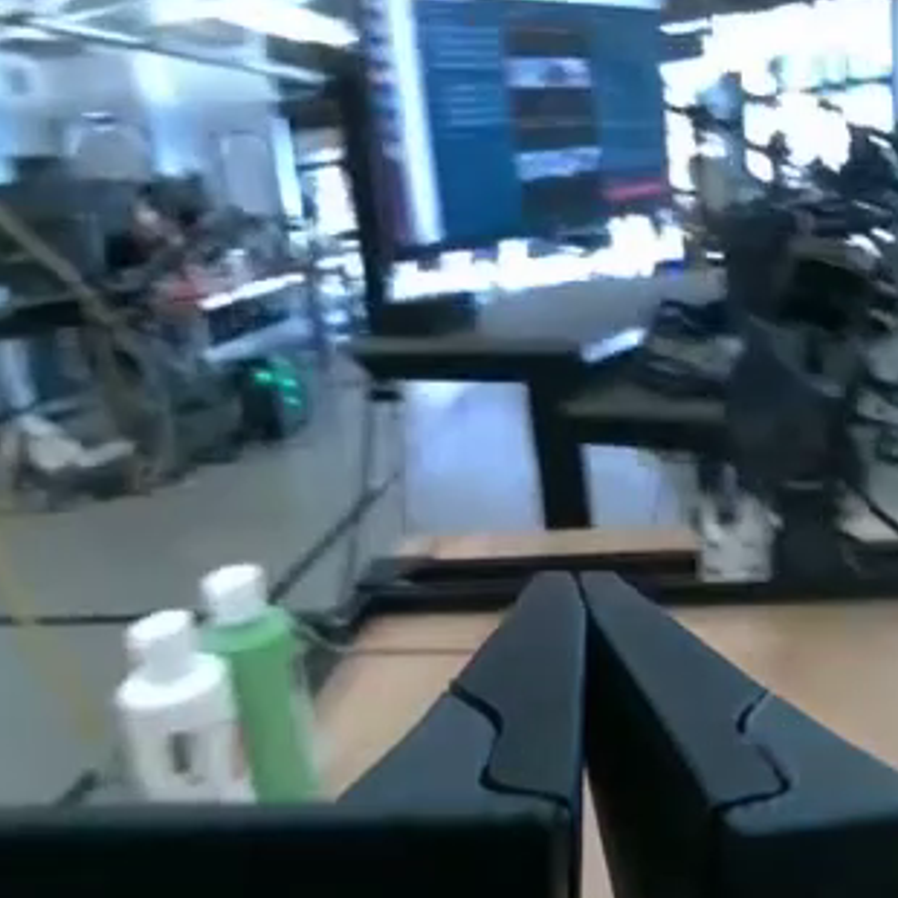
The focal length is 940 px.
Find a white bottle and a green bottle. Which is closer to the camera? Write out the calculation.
White bottle: at (175, 708), depth ≈ 41.1 cm
Green bottle: at (253, 638), depth ≈ 45.8 cm
Depths: 41.1 < 45.8
Answer: white bottle
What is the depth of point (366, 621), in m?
0.784
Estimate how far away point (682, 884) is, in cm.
6.7
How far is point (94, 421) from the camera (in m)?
4.332
